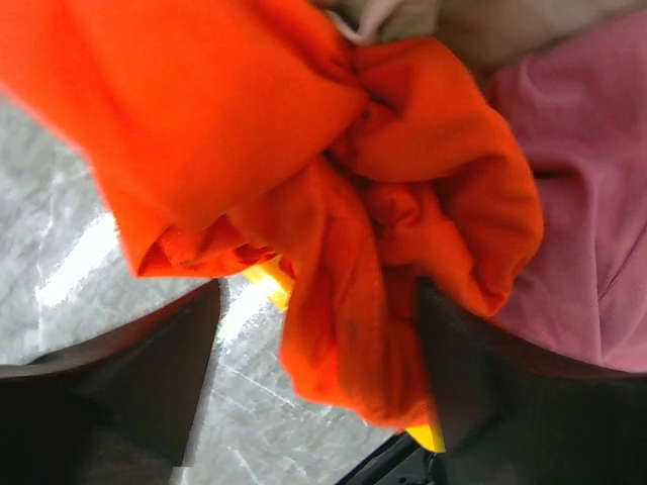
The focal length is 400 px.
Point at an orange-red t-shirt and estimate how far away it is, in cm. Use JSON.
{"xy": [384, 202], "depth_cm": 14.0}
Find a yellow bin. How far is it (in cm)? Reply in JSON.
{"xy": [267, 284], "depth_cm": 19.7}
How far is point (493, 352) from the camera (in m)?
0.082
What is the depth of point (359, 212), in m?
0.140
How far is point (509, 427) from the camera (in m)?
0.068
